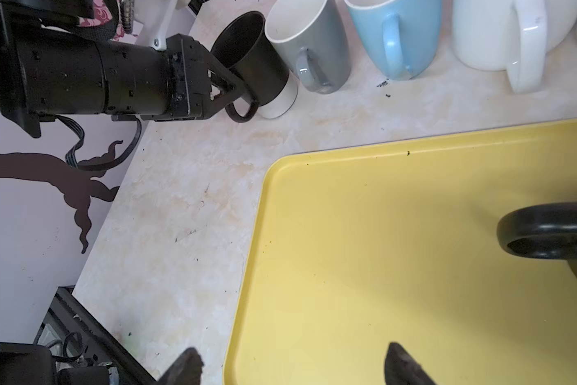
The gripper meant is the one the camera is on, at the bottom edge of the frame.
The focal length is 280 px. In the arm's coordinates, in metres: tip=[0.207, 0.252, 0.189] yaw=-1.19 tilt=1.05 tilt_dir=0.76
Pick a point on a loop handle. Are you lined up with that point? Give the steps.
Loop handle: pixel (554, 225)
Spot straight below the gripper: (405, 361)
Offset right in the picture ≈ 0.103 m
Offset up in the picture ≈ 0.060 m
Picture right, in the arm's axes = (cos(yaw), sin(yaw)) = (cos(-1.19), sin(-1.19)) = (0.372, -0.928)
Picture up, in the arm's axes = (-sin(yaw), cos(yaw)) = (0.928, 0.372)
Move = offset right × picture right + offset up × picture up = 0.103 × (0.372, -0.928) + 0.060 × (0.928, 0.372) = (0.094, -0.073) m
Target = tip + move = (0.207, 0.252) + (0.094, -0.073) = (0.301, 0.179) m
Length of the move = √(0.094² + (-0.073)²) = 0.119 m
Lined up (within 0.02 m)? 0.119 ≥ 0.02, so no
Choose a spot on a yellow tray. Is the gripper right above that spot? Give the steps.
Yellow tray: pixel (354, 245)
Spot straight below the gripper: (405, 361)
Offset right in the picture ≈ -0.033 m
Offset up in the picture ≈ 0.098 m
Picture right, in the arm's axes = (cos(yaw), sin(yaw)) = (cos(-1.19), sin(-1.19)) = (0.372, -0.928)
Picture up, in the arm's axes = (-sin(yaw), cos(yaw)) = (0.928, 0.372)
Move = offset right × picture right + offset up × picture up = -0.033 × (0.372, -0.928) + 0.098 × (0.928, 0.372) = (0.079, 0.067) m
Target = tip + move = (0.207, 0.252) + (0.079, 0.067) = (0.286, 0.319) m
Length of the move = √(0.079² + 0.067²) = 0.104 m
Lined up (within 0.02 m)? 0.104 ≥ 0.02, so no
